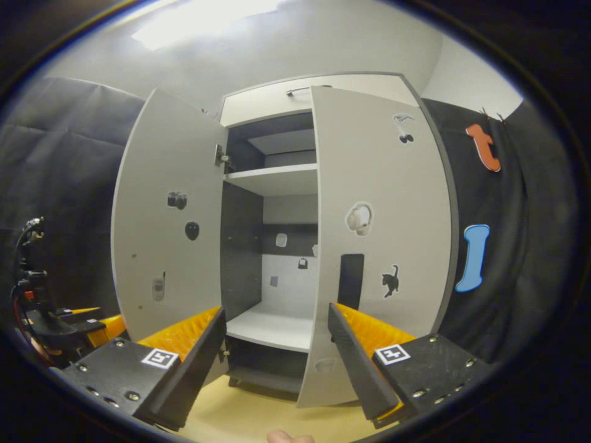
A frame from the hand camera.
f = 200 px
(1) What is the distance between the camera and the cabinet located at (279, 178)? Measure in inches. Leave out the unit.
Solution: 18.6
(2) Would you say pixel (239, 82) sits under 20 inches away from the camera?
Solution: Nope.
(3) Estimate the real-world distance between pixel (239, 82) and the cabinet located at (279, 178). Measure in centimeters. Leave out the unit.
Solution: 143.2
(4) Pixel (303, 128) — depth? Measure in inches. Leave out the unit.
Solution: 18.9
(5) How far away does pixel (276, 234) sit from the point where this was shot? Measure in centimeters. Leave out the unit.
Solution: 73.2
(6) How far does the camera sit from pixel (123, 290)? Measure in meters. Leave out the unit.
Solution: 0.182
